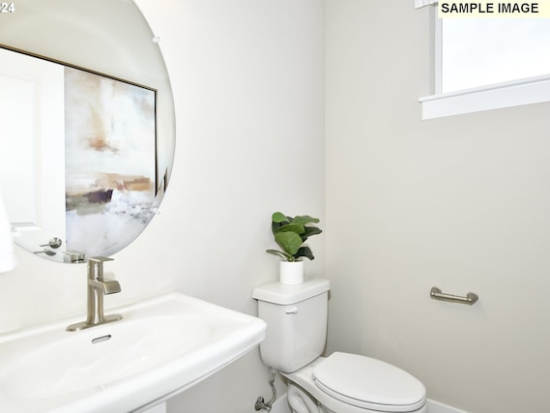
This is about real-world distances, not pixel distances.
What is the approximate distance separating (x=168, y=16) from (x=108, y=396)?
116 centimetres

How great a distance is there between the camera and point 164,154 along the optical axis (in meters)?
1.21

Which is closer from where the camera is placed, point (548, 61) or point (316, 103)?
point (548, 61)

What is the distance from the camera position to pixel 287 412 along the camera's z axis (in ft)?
5.67

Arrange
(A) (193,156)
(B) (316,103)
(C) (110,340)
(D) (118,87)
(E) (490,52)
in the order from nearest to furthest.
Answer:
1. (C) (110,340)
2. (D) (118,87)
3. (A) (193,156)
4. (E) (490,52)
5. (B) (316,103)

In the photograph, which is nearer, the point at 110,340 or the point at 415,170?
the point at 110,340

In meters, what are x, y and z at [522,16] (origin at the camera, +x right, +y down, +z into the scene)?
(1.07, -0.82, 1.47)

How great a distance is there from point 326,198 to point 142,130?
1141 millimetres

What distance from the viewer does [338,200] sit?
6.39ft

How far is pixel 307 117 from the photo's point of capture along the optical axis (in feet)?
6.13

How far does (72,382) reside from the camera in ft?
2.73

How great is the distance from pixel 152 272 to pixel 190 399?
495 millimetres

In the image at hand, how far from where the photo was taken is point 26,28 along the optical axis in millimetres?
908

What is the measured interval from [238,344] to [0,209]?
1.82 feet

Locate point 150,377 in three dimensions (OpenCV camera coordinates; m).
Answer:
(-0.23, 0.31, 0.63)

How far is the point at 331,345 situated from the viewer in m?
2.00

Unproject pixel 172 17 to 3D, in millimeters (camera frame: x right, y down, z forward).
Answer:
(-359, -661, 1219)

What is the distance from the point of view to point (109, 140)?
1.07 m

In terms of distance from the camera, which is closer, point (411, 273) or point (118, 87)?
point (118, 87)

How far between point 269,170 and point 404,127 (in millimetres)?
708

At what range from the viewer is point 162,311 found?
1.04m

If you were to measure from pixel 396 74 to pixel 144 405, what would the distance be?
1710 millimetres

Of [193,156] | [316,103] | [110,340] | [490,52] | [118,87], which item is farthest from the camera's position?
[316,103]
